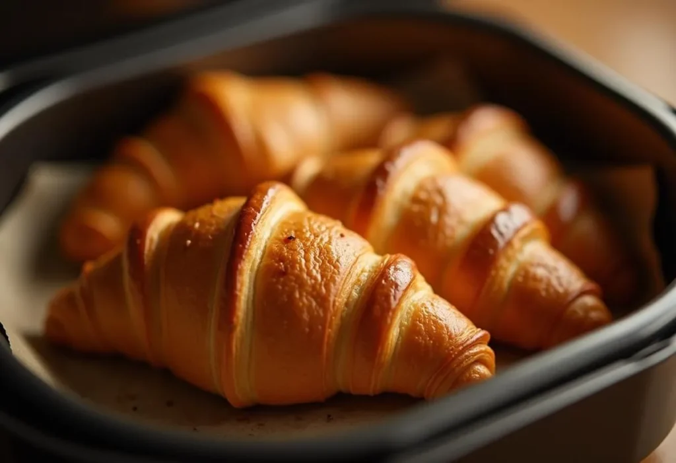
**How long is it, the croissant at pixel 269,307? Tell me briefly.**
Roughly 122 mm.

**Quick one: is the croissant at pixel 269,307 under 150 mm wide?**
Yep

